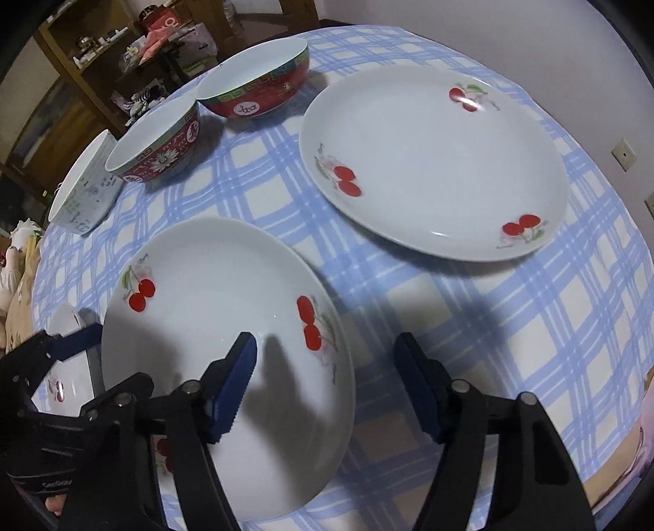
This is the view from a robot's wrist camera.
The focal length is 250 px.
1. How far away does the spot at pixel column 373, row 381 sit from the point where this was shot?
12.1 cm
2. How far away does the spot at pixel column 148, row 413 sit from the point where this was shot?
6.1 cm
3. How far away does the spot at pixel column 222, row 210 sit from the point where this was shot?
17.0 cm
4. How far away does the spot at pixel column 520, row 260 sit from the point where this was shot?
12.3 cm
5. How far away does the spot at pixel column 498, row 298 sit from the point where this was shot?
12.0 cm
